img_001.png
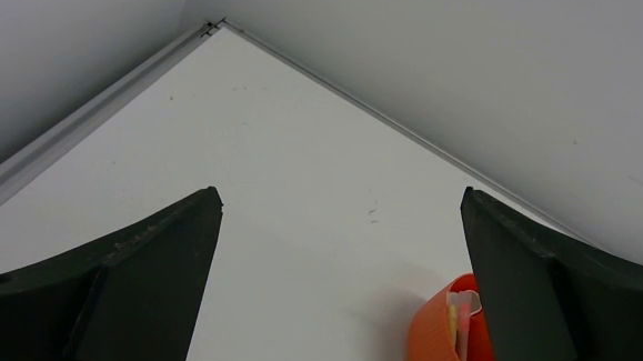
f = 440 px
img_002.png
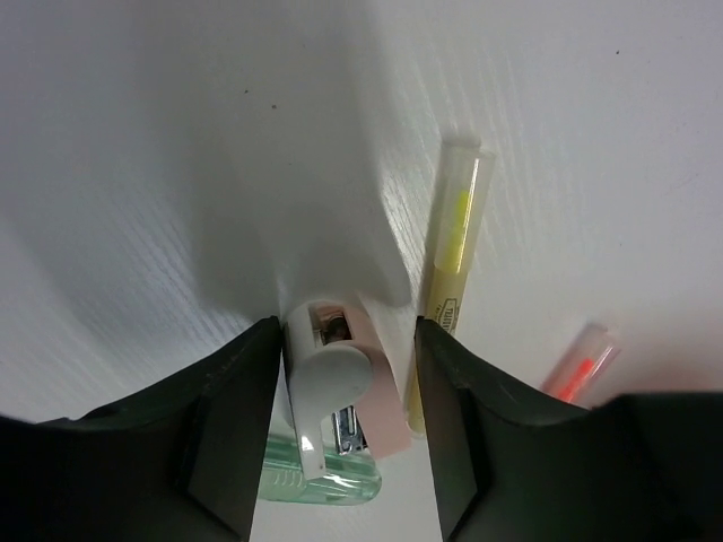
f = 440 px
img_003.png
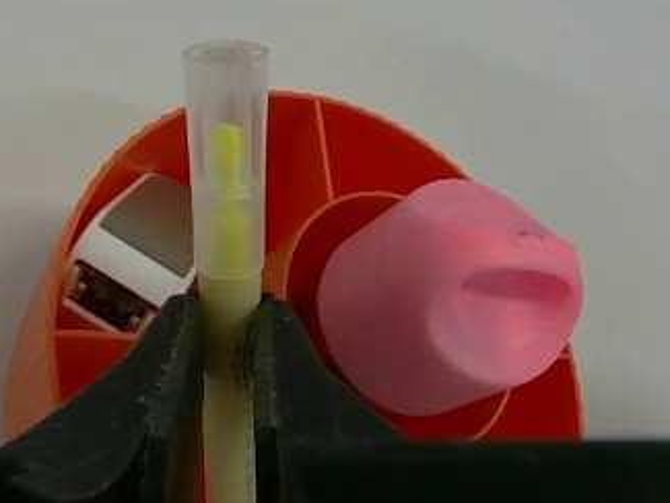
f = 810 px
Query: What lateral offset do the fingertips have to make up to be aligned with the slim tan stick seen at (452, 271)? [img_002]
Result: 3.6 centimetres to the right.
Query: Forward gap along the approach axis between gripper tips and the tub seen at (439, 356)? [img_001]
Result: Approximately 3.5 centimetres.
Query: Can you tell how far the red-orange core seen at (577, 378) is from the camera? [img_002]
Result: Approximately 19.6 centimetres.
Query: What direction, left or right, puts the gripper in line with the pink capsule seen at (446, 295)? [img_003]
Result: Right.
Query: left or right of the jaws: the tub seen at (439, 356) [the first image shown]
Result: Right.
